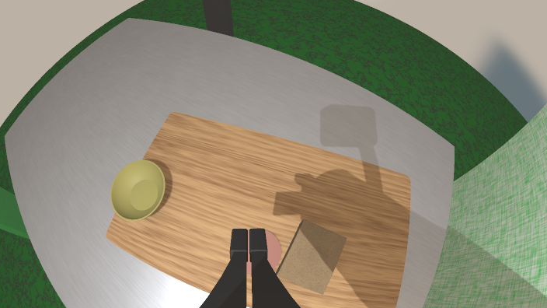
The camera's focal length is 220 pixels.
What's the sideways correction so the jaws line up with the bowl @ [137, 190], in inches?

left 9.2 inches

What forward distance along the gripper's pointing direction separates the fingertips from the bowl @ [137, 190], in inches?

roughly 11.0 inches

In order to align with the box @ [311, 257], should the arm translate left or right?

right

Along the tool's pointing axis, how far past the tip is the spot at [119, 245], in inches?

roughly 7.8 inches

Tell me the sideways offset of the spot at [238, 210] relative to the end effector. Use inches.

left 0.6 inches

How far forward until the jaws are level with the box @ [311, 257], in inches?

roughly 6.1 inches

